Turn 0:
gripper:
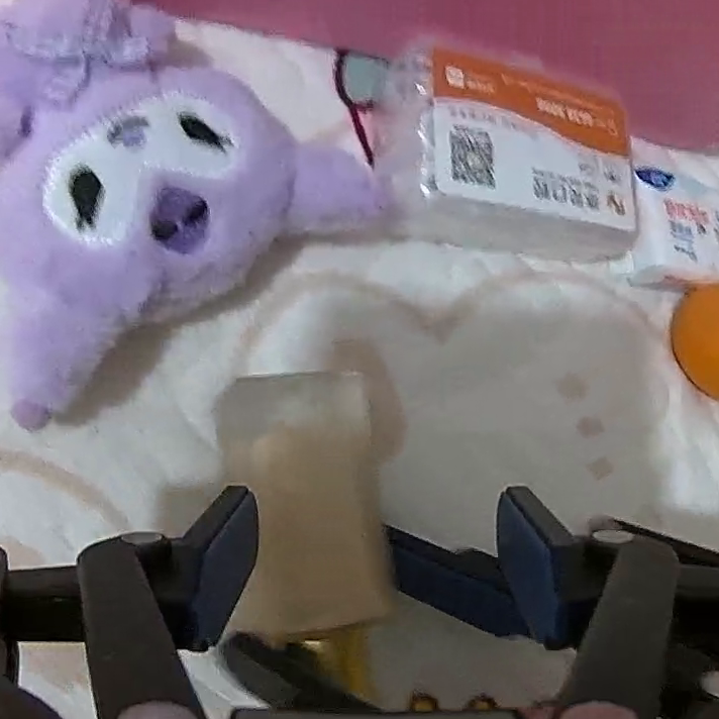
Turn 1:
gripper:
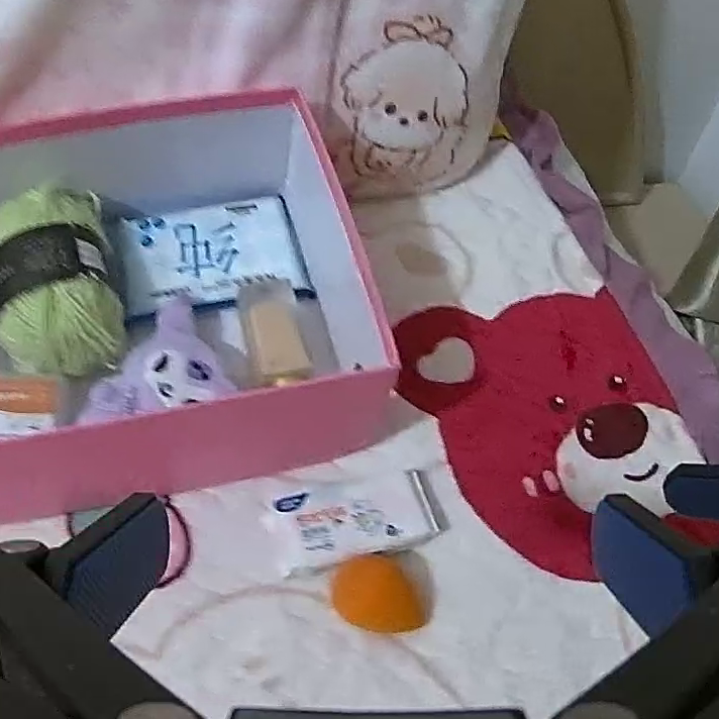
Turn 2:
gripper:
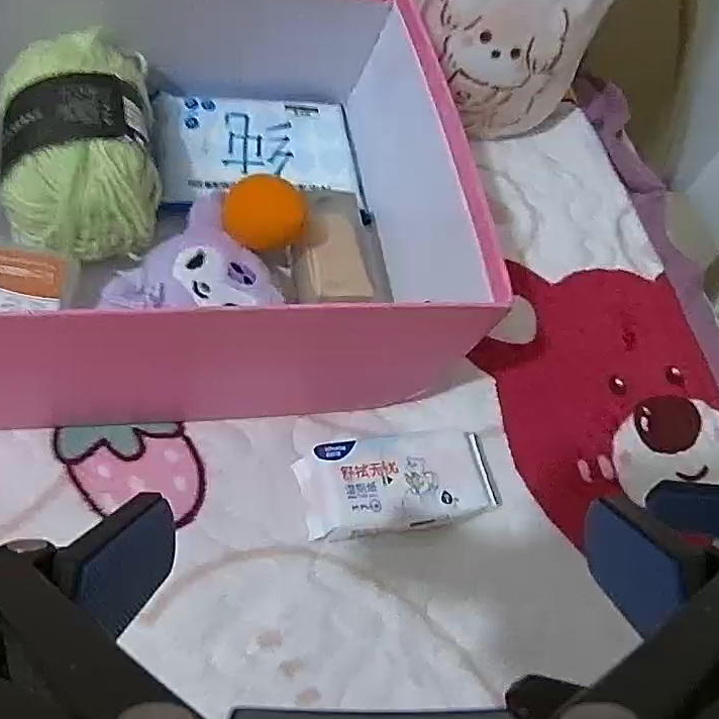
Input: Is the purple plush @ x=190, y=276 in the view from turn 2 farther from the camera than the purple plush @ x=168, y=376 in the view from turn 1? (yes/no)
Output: no
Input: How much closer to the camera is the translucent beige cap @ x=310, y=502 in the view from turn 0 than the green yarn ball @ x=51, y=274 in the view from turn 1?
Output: 22.6 centimetres
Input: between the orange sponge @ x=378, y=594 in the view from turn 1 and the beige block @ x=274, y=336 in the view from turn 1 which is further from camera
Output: the beige block
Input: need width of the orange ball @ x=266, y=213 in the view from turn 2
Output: approx. 4.3 centimetres
